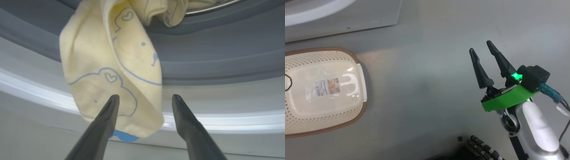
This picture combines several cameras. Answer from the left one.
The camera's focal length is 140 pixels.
Roughly how far is the clothes at column 107, row 64 from pixel column 88, row 53 in the actual scene?
16 millimeters
At what distance from the camera does the clothes at column 107, row 64 appear?
109 millimeters
What's the camera depth reading for pixel column 141, row 107?
124 millimeters
Quick one: depth of pixel column 110, row 35?
100 millimeters
Check which of pixel column 94, row 0 and pixel column 14, row 15 is farther from the camera.
pixel column 94, row 0
Range to pixel column 88, row 53?
106 millimeters
Pixel column 57, row 55 — depth?
111 millimeters
Please estimate how far pixel column 14, row 15 lies from pixel column 110, row 35.
66 millimeters
